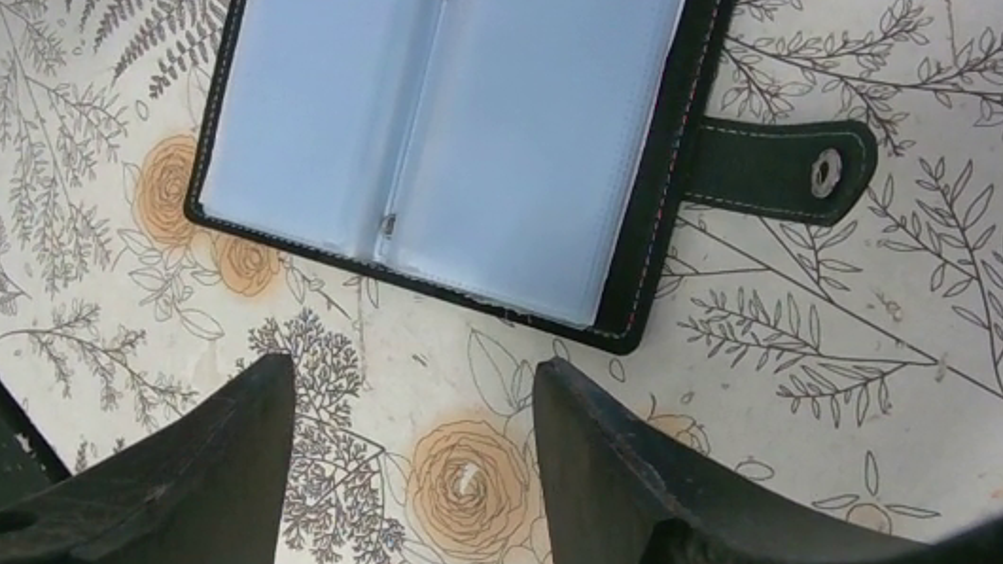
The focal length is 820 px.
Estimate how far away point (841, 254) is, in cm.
18.5
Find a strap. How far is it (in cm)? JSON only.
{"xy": [767, 171], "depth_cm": 19.3}
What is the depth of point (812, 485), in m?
0.186
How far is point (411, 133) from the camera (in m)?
0.233
